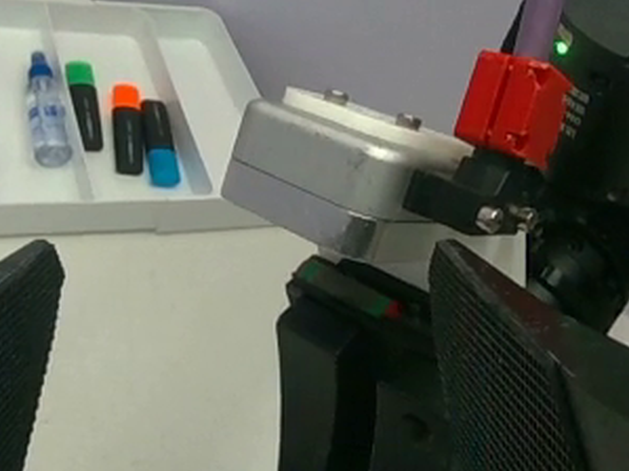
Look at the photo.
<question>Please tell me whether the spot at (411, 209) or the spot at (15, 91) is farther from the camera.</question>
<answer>The spot at (15, 91)</answer>
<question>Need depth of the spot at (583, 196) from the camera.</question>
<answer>0.233 m</answer>
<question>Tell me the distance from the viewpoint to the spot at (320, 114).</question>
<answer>0.168 m</answer>
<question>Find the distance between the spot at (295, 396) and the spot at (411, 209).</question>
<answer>0.076 m</answer>
